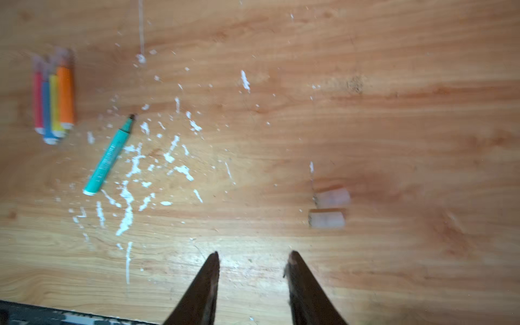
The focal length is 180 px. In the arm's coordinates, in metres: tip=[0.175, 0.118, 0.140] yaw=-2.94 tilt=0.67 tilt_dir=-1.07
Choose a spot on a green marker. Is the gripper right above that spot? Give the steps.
Green marker: at (110, 156)
Going straight down, the gripper lands at: (275, 220)
Gap right in the image ≈ -0.234 m
Gap up in the image ≈ 0.078 m
Image right, in the arm's axes = (cos(yaw), sin(yaw)) = (cos(-2.94), sin(-2.94)) = (-0.980, -0.200)
Image up, in the arm's axes = (-sin(yaw), cos(yaw)) = (0.200, -0.980)
Move = gap right · image right + gap up · image up = -0.234 · (-0.980, -0.200) + 0.078 · (0.200, -0.980) = (0.245, -0.030) m
Target = tip + move = (0.175, 0.118) + (0.245, -0.030) = (0.420, 0.088) m
Distance to move = √(0.245² + (-0.030)²) = 0.247 m
Lined up (within 0.02 m)? 0.247 ≥ 0.02, so no
